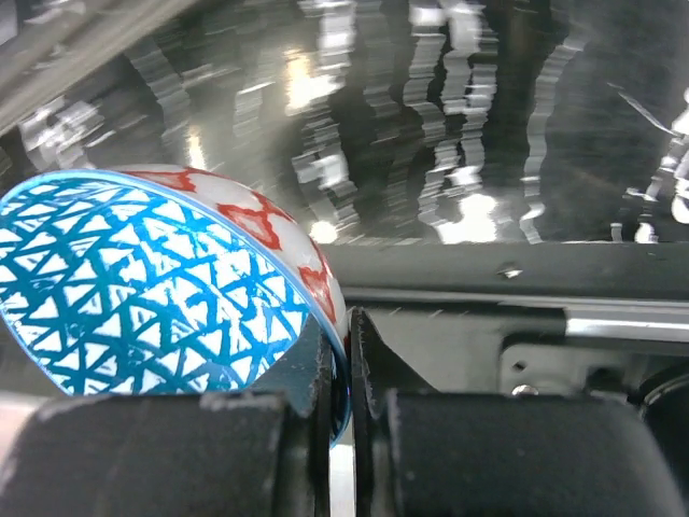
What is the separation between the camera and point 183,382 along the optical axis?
161 mm

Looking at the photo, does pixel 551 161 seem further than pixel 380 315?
No

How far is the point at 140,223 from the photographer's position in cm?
13.9

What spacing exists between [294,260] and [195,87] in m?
0.152

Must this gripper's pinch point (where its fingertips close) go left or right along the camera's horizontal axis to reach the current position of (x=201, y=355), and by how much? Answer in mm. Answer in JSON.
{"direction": "left", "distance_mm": 55}

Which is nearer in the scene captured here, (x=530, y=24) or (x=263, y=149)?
(x=530, y=24)

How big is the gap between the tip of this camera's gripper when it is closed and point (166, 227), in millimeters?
68

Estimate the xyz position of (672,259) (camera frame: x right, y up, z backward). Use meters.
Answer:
(0.148, 0.002, -0.191)

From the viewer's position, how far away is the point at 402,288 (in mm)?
235

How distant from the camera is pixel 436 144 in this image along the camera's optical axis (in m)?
0.192

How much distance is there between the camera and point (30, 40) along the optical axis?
219mm

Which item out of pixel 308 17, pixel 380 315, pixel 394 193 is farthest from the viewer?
pixel 380 315

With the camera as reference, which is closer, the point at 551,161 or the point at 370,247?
the point at 551,161

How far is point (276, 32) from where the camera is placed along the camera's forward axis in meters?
0.187

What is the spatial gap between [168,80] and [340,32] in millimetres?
93

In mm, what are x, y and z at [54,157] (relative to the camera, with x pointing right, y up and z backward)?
(-178, 64, -252)

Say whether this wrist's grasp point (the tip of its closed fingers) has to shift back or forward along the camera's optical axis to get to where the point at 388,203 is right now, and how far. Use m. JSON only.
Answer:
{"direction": "forward", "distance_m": 0.062}

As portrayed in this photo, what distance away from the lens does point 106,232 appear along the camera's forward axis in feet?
0.450

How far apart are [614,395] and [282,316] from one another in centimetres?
18.0

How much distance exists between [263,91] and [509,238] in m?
0.138

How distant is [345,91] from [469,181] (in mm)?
71

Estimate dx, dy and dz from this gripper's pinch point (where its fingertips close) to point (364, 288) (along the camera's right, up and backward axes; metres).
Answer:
(0.011, 0.005, -0.093)

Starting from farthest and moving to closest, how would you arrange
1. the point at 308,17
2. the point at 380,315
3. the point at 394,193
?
the point at 380,315, the point at 394,193, the point at 308,17

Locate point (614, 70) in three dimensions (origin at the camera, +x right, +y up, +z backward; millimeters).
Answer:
(103, 75, -162)

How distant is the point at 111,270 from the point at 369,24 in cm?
14.1

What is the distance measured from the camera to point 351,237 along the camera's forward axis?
0.226 meters

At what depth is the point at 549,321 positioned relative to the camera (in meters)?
0.218
